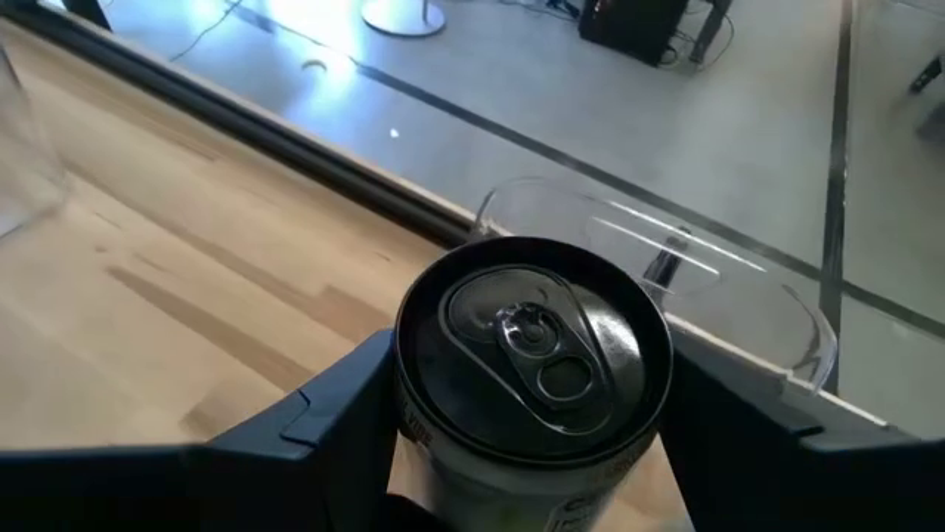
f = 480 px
**Question:** Robot, how far are your fingertips from the soda can at (532, 355)? Answer in a sentence.
**Answer:** That's about 2.7 cm.

